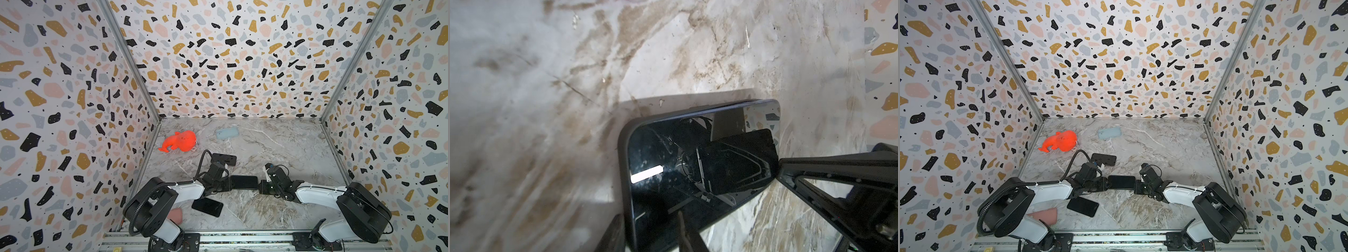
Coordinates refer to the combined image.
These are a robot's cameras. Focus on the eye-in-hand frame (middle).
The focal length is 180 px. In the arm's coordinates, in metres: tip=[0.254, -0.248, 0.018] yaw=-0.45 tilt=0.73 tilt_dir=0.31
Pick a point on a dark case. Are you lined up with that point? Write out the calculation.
Dark case: pixel (624, 176)
Going straight down, the gripper lands at: (649, 226)
Gap right in the picture ≈ -0.012 m
Gap up in the picture ≈ 0.025 m
Picture right, in the arm's axes = (cos(yaw), sin(yaw)) = (cos(-0.45), sin(-0.45)) = (0.900, -0.435)
Picture up, in the arm's axes = (-sin(yaw), cos(yaw)) = (0.435, 0.900)
Move = gap right × picture right + gap up × picture up = -0.012 × (0.900, -0.435) + 0.025 × (0.435, 0.900) = (0.000, 0.028) m
Target = tip + move = (0.254, -0.248) + (0.000, 0.028) = (0.254, -0.220) m
Distance to move = √(0.000² + 0.028²) = 0.028 m
Lined up (within 0.02 m)? 0.028 ≥ 0.02, so no
